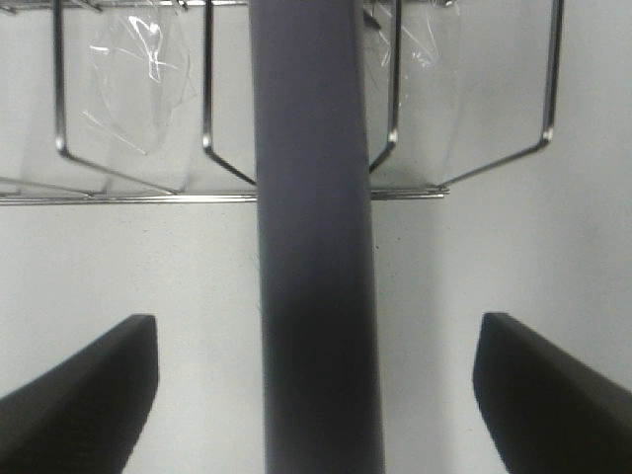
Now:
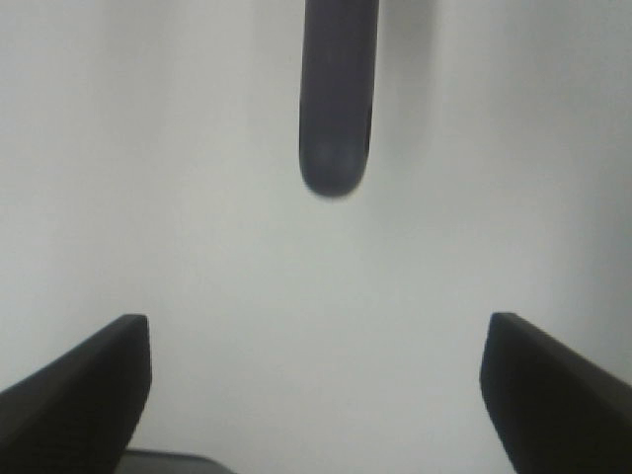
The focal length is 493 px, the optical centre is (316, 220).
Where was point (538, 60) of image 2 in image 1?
out of view
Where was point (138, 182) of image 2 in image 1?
out of view
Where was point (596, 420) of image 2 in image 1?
on the gripper
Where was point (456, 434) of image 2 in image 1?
out of view
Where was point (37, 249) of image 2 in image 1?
out of view
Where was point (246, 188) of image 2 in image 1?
out of view
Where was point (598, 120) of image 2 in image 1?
out of view
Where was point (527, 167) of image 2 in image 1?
out of view
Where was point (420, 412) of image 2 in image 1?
out of view
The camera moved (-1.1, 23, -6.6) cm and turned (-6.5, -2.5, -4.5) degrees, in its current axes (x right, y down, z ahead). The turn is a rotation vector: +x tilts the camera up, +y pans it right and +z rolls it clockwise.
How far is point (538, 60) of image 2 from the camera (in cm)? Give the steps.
In image 1: out of view, so can't triangulate
Depth: about 30.3 cm
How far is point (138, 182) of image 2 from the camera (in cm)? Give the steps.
In image 1: out of view, so can't triangulate
Depth: about 32.6 cm
